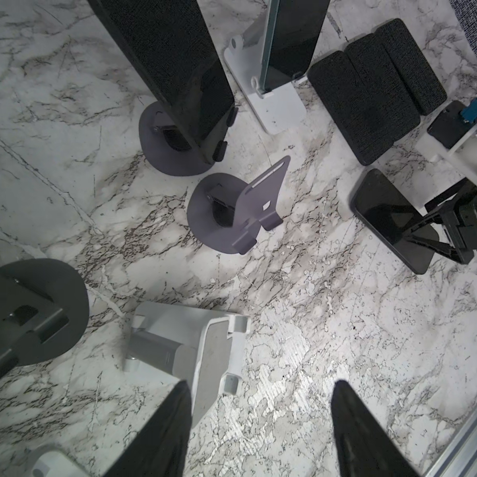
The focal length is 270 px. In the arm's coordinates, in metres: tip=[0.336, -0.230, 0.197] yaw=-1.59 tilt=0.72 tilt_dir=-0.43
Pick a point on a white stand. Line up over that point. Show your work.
White stand: at (276, 103)
Spot straight below the gripper: (211, 350)
Gap right in the picture: about 0.085 m
Gap up in the picture: about 0.252 m
Picture right, in the arm's axes = (cos(yaw), sin(yaw)) = (cos(-1.59), sin(-1.59)) = (-0.019, -1.000)
Picture up, in the arm's axes = (-sin(yaw), cos(yaw)) = (1.000, -0.019)
Move = gap right * picture right + gap up * picture up = 0.085 * (-0.019, -1.000) + 0.252 * (1.000, -0.019) = (0.250, -0.090) m
Target = tip + move = (0.336, -0.230) + (0.250, -0.090) = (0.586, -0.320) m
Length of the move = sqrt(0.250^2 + (-0.090)^2) = 0.266 m
Lined up before the move (within 0.02 m)? 0.266 >= 0.02, so no
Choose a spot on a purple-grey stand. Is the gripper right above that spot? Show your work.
Purple-grey stand: at (239, 211)
Spot straight below the gripper: (211, 350)
Gap right in the picture: about 0.021 m
Gap up in the picture: about 0.096 m
Picture right, in the arm's axes = (cos(yaw), sin(yaw)) = (cos(-1.59), sin(-1.59)) = (-0.019, -1.000)
Picture up, in the arm's axes = (-sin(yaw), cos(yaw)) = (1.000, -0.019)
Move = gap right * picture right + gap up * picture up = 0.021 * (-0.019, -1.000) + 0.096 * (1.000, -0.019) = (0.096, -0.023) m
Target = tip + move = (0.336, -0.230) + (0.096, -0.023) = (0.432, -0.253) m
Length of the move = sqrt(0.096^2 + (-0.023)^2) = 0.099 m
Lined up (within 0.02 m)? 0.099 >= 0.02, so no
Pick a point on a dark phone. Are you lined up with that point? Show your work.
Dark phone: at (168, 62)
Spot straight below the gripper: (211, 350)
Gap right in the picture: about -0.038 m
Gap up in the picture: about 0.174 m
Picture right, in the arm's axes = (cos(yaw), sin(yaw)) = (cos(-1.59), sin(-1.59)) = (-0.019, -1.000)
Picture up, in the arm's axes = (-sin(yaw), cos(yaw)) = (1.000, -0.019)
Move = gap right * picture right + gap up * picture up = -0.038 * (-0.019, -1.000) + 0.174 * (1.000, -0.019) = (0.175, 0.035) m
Target = tip + move = (0.336, -0.230) + (0.175, 0.035) = (0.511, -0.195) m
Length of the move = sqrt(0.175^2 + 0.035^2) = 0.178 m
Lined up (within 0.02 m)? 0.178 >= 0.02, so no
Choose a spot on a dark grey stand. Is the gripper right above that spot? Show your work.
Dark grey stand: at (164, 155)
Spot straight below the gripper: (211, 350)
Gap right in the picture: about -0.039 m
Gap up in the picture: about 0.171 m
Picture right, in the arm's axes = (cos(yaw), sin(yaw)) = (cos(-1.59), sin(-1.59)) = (-0.019, -1.000)
Picture up, in the arm's axes = (-sin(yaw), cos(yaw)) = (1.000, -0.019)
Move = gap right * picture right + gap up * picture up = -0.039 * (-0.019, -1.000) + 0.171 * (1.000, -0.019) = (0.172, 0.036) m
Target = tip + move = (0.336, -0.230) + (0.172, 0.036) = (0.508, -0.194) m
Length of the move = sqrt(0.172^2 + 0.036^2) = 0.176 m
Lined up (within 0.02 m)? 0.176 >= 0.02, so no
